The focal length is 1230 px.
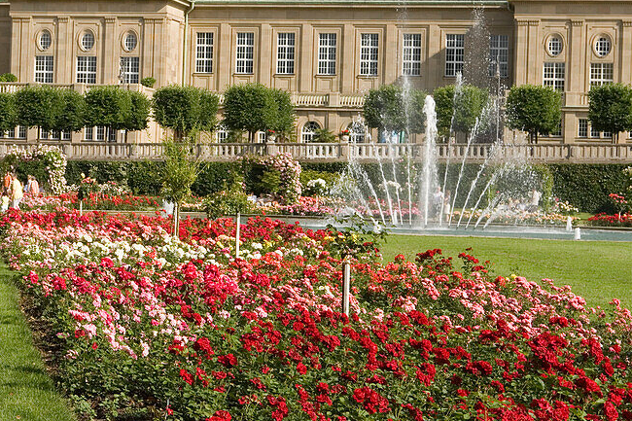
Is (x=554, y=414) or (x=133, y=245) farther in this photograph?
(x=133, y=245)

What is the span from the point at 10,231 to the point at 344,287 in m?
10.3

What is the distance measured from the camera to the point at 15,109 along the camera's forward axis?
56.3 metres

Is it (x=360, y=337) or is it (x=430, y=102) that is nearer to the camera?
(x=360, y=337)

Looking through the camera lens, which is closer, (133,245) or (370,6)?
(133,245)

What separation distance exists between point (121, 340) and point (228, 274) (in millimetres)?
3601

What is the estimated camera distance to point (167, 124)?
56698 millimetres

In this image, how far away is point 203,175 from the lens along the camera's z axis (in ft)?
156

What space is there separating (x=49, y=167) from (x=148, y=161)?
23.1 ft

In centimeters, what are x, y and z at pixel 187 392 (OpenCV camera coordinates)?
(-93, 132, 894)

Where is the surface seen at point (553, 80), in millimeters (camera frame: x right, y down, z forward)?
(12459, -6848, 65537)

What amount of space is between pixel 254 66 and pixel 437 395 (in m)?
61.4

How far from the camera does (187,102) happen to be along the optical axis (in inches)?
2246

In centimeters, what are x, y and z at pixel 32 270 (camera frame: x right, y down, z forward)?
(-365, 78, 1575)

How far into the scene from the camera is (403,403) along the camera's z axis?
8678 millimetres

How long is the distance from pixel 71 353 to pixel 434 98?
168 ft

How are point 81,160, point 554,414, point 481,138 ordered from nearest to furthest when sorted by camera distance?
point 554,414 → point 81,160 → point 481,138

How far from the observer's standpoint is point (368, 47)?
68.8 metres

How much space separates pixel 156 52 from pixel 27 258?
50.5 meters

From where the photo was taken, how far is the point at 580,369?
959 cm

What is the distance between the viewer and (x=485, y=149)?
162ft

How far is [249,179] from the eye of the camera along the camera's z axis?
153 ft

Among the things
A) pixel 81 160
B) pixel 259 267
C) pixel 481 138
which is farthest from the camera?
pixel 481 138
